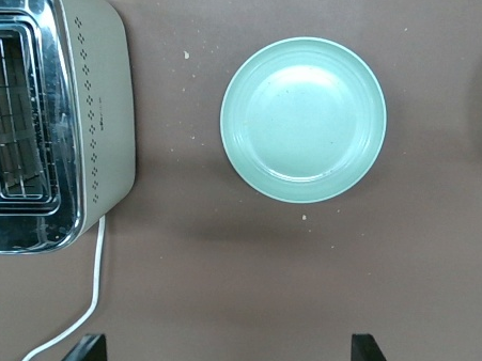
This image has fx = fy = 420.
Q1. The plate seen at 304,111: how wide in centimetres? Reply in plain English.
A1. I'd say 19.9 centimetres.

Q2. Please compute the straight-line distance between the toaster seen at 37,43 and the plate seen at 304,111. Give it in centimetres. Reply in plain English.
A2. Straight line: 29.8 centimetres.

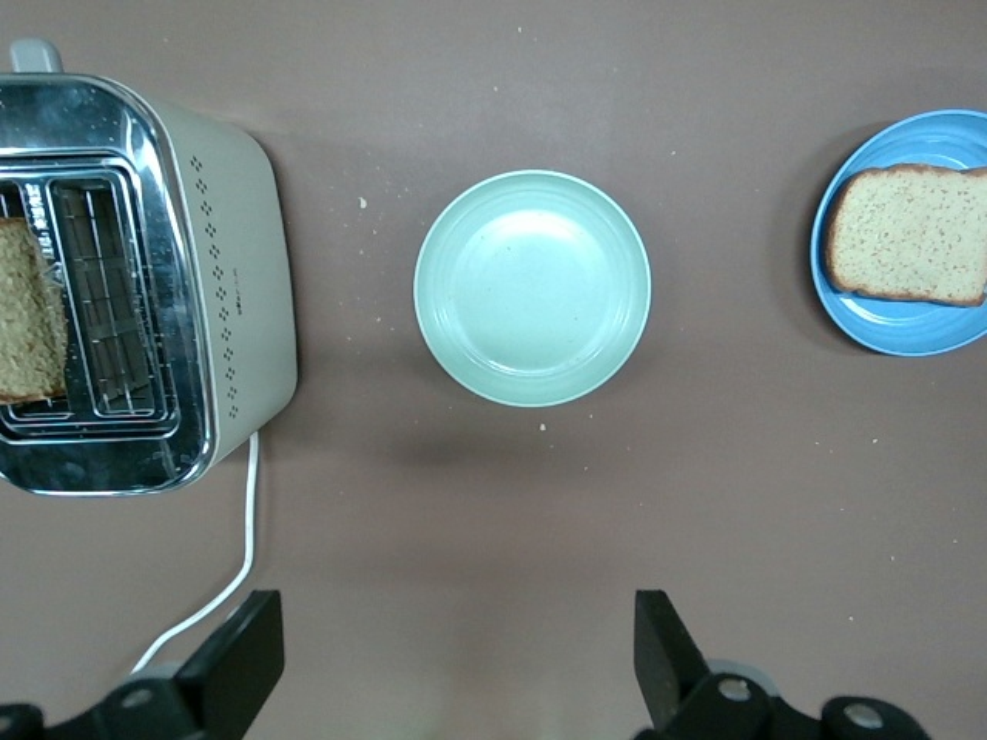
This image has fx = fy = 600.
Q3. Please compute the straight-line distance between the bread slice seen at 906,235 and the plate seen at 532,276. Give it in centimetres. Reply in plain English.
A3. Straight line: 31.1 centimetres.

